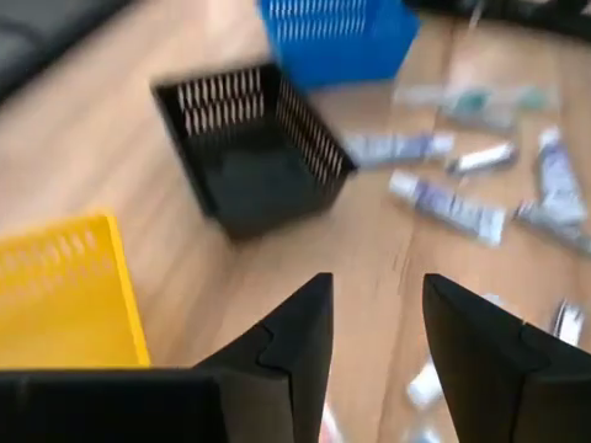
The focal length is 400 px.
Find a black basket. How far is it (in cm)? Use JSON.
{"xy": [269, 165], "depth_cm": 35.0}
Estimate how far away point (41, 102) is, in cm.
36.8
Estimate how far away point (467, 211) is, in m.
0.332
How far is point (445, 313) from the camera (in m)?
0.087
